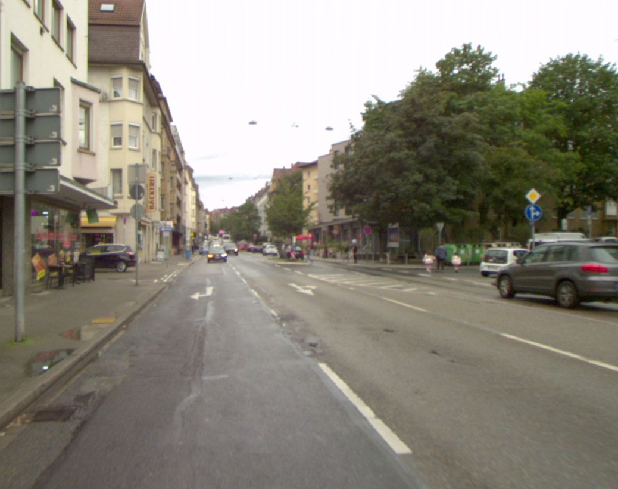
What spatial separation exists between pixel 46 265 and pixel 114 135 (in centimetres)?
2141

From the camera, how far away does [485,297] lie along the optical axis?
18.3 meters

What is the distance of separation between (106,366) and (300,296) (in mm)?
10410

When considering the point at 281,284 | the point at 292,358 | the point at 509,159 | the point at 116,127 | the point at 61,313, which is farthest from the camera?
the point at 509,159

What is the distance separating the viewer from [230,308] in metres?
14.2

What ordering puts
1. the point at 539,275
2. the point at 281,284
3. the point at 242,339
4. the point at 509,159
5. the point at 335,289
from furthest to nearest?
the point at 509,159 → the point at 281,284 → the point at 335,289 → the point at 539,275 → the point at 242,339

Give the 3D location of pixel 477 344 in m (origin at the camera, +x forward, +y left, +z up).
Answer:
(9.19, -2.58, -1.61)

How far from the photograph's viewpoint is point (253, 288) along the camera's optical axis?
20908mm

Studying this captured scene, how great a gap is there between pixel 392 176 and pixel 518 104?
16374mm

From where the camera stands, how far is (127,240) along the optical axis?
35.2 meters

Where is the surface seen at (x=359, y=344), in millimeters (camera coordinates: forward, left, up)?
(9270, -731, -1682)

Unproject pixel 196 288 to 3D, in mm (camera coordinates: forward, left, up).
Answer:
(20823, 4620, -1721)

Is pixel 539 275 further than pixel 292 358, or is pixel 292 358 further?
pixel 539 275

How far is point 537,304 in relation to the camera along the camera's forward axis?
1680 cm

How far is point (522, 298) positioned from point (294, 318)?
6.54 meters

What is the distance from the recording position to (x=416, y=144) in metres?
41.9

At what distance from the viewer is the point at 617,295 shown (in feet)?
41.2

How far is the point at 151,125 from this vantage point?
42.6 meters

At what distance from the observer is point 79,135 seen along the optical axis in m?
19.4

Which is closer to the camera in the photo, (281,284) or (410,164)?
(281,284)

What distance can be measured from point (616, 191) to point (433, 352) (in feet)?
188

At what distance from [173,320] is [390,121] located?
118 ft
